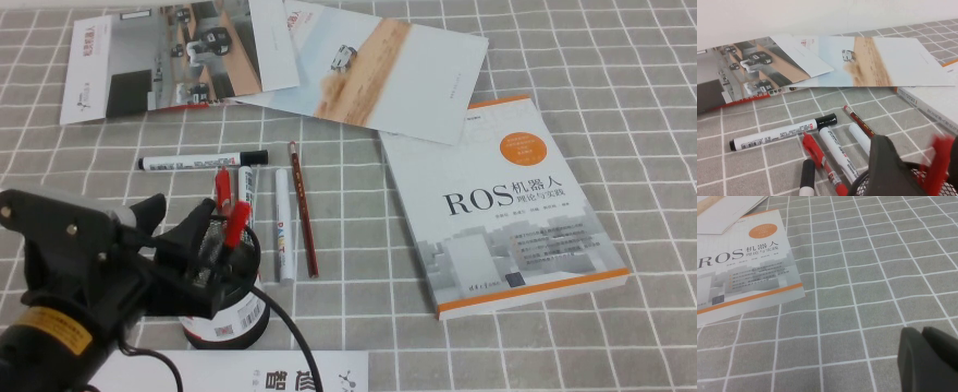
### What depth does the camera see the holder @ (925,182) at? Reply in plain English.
That's 16 cm.

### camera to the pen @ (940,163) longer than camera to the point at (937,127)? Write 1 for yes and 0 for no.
0

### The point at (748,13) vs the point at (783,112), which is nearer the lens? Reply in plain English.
The point at (783,112) is closer.

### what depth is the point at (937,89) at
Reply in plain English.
It's 41 cm away.

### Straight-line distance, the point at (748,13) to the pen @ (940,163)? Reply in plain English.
Roughly 50 cm in a straight line.

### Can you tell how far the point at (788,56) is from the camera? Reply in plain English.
About 49 cm.

